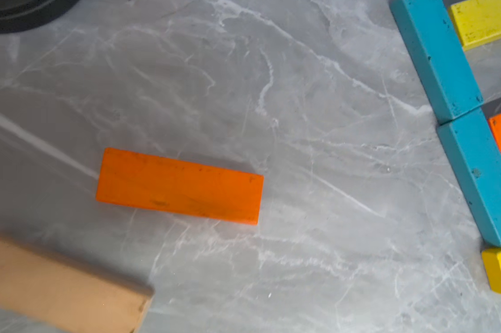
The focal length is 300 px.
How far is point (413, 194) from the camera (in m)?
0.216
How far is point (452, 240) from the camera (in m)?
0.221
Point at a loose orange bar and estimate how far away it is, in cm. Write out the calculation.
Location: (179, 185)
Edges: (100, 174), (260, 200)
Size in the image = √((260 - 100)² + (200 - 174)²) = 162 px
Actual size ≈ 8.8 cm
Distance = focal length · actual size / size in the image = 300 · 8.8 / 162 = 16.3 cm
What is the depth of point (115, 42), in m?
0.182
